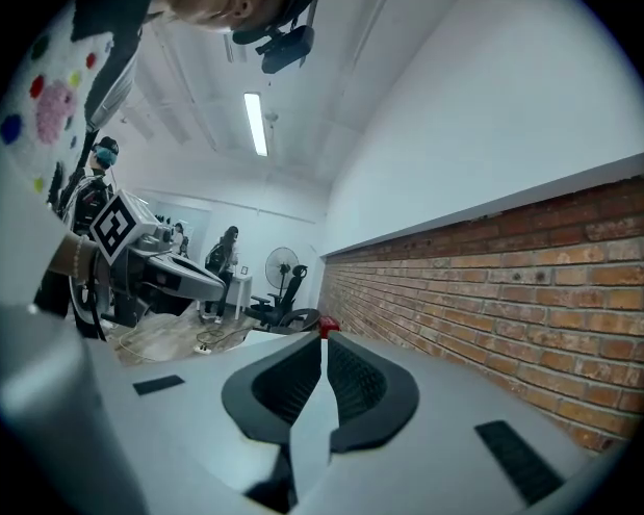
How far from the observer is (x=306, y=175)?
3390mm

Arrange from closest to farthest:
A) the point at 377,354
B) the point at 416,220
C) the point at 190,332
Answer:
the point at 377,354 < the point at 416,220 < the point at 190,332

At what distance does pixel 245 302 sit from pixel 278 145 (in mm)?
3190

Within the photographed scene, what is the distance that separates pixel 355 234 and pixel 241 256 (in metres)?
2.571

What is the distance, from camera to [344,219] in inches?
78.84

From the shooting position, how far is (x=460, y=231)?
0.580 m

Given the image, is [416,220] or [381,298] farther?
[381,298]

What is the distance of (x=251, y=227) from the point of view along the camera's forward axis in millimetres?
3162

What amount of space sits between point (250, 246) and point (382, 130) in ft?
9.919

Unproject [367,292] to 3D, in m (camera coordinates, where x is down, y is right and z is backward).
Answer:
(0.315, 0.406, -1.337)

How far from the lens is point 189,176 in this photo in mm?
2864

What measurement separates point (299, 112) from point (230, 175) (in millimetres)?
2216

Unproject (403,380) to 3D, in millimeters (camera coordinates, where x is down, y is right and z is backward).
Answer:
(54, 35, -54)

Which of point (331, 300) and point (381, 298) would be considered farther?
point (331, 300)

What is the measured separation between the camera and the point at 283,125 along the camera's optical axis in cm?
204.1

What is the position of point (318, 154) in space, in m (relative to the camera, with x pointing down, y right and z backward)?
(-1.930, -0.065, -2.615)

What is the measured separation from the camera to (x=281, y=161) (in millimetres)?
3043

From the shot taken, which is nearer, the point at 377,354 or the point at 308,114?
the point at 377,354

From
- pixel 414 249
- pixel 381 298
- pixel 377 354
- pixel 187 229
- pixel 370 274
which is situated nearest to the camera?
pixel 377 354

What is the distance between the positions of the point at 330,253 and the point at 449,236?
74.89 inches

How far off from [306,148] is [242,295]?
119.97 inches

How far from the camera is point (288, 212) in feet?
10.892

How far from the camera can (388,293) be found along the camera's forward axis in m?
1.043
